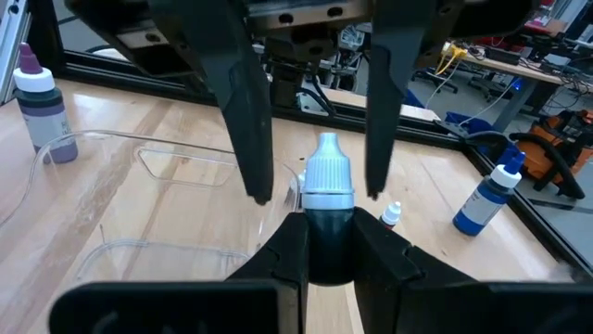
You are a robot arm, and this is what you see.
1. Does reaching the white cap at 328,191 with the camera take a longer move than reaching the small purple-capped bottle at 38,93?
No.
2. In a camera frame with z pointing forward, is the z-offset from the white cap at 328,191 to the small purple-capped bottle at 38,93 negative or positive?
Positive.
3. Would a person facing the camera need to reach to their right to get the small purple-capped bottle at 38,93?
Yes.
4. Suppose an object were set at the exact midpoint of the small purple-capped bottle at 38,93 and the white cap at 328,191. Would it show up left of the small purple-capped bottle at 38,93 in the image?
No.
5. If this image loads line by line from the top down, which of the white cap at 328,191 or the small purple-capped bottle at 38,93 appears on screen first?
The small purple-capped bottle.
